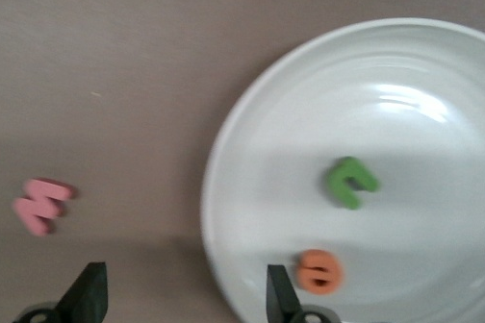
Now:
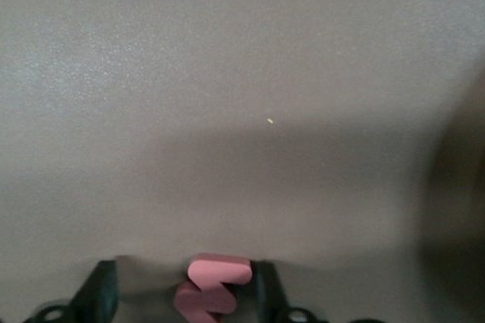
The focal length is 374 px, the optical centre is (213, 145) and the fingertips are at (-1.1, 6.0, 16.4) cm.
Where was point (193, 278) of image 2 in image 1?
[26, 191]
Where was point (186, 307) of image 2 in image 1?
[18, 209]
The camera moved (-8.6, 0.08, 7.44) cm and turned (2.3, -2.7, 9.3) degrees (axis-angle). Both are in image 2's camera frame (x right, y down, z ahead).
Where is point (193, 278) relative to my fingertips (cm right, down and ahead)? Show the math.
Same point in image 1: (26, 191)
Lens distortion: small
With the camera's turn undone = (26, 191) rotated by (-2.3, 2.7, -9.3) degrees = (57, 233)
Parallax in x = 57 - 193 = -136 px
Pixels from centre = 57 - 213 = -156 px
Depth = (focal length · move right - pixels from centre · move ahead) / parallax = (374 · (-8.6) - (-156) · 7.44) / (-136) = (-3216.4 - (-1160.64)) / (-136) = -2055.76 / (-136) = 15.1 cm
Right of the camera = (x - centre x) · depth / focal length = (193 - 213) · 15.1 / 374 = -0.8 cm
Down from the camera = (y - centre y) · depth / focal length = (278 - 145) · 15.1 / 374 = 5.4 cm
Offset = (right, down, depth) - fingertips = (-0.8, 5.4, 15.1) - (-1.1, 6.0, 16.4) = (0.3, -0.6, -1.3) cm
Would closing now pinch that exact spot? yes
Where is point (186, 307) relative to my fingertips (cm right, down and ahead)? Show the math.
Same point in image 1: (18, 209)
Lens distortion: small
With the camera's turn undone = (18, 209) rotated by (-2.3, 2.7, -9.3) degrees = (52, 252)
Parallax in x = 52 - 186 = -134 px
Pixels from centre = 52 - 213 = -161 px
Depth = (focal length · move right - pixels from centre · move ahead) / parallax = (374 · (-8.6) - (-161) · 7.44) / (-134) = (-3216.4 - (-1197.84)) / (-134) = -2018.56 / (-134) = 15.1 cm
Right of the camera = (x - centre x) · depth / focal length = (186 - 213) · 15.1 / 374 = -1.1 cm
Down from the camera = (y - centre y) · depth / focal length = (307 - 145) · 15.1 / 374 = 6.5 cm
Offset = (right, down, depth) - fingertips = (-1.1, 6.5, 15.1) - (-1.1, 6.0, 16.4) = (0.0, 0.5, -1.3) cm
Would closing now pinch that exact spot? yes
